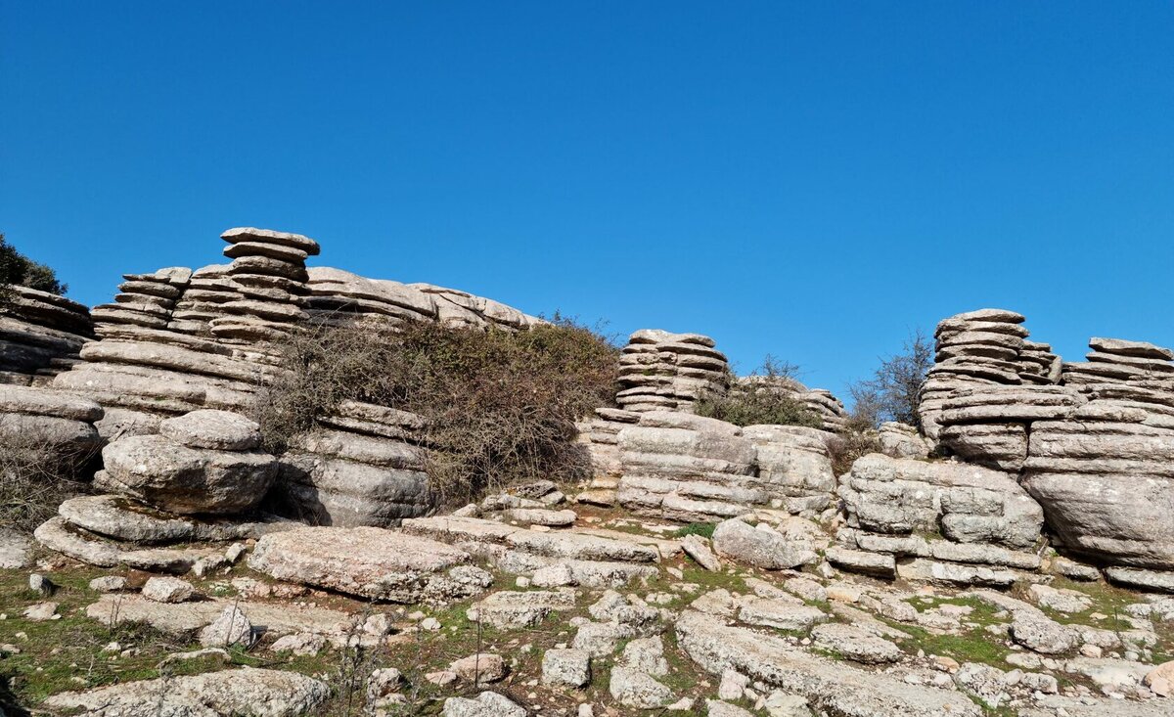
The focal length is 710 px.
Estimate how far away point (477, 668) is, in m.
4.82
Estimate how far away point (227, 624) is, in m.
5.02
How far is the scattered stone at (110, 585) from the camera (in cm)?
591.8
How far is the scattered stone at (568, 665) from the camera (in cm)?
490.6
